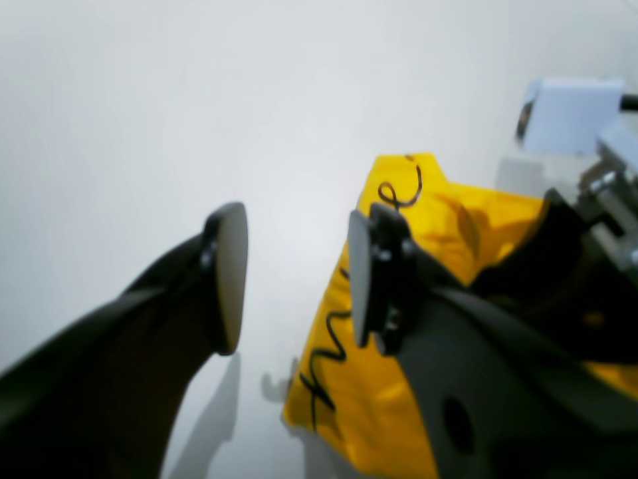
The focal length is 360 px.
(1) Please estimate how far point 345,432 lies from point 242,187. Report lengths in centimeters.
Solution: 17.0cm.
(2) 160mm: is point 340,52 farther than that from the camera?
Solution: Yes.
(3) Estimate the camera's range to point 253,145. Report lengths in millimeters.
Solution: 265mm.
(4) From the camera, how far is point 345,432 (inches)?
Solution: 8.0in.
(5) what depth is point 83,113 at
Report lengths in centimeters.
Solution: 26.4cm.
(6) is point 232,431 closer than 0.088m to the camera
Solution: No.
